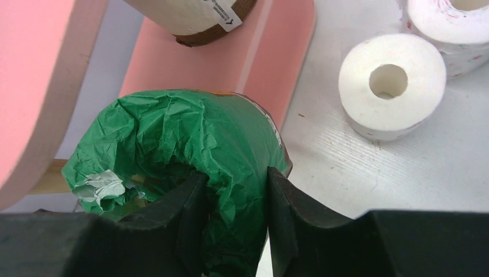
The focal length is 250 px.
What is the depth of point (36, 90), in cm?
12.6
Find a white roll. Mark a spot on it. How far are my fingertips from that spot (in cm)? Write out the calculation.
Where the fingertips would meet: at (237, 168), depth ~ 14.9 cm
White roll: at (392, 71), depth ~ 27.9 cm
Forward = object depth - fingertip depth = 27.9 - 14.9 = 13.0 cm
Right of the fingertips ~ 17.2 cm
Down from the fingertips ~ -9.3 cm
Straight-line distance = sqrt(forward**2 + right**2 + down**2) = sqrt(13.0**2 + 17.2**2 + (-9.3)**2) = 23.5 cm
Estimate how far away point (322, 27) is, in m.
0.430
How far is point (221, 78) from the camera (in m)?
0.278
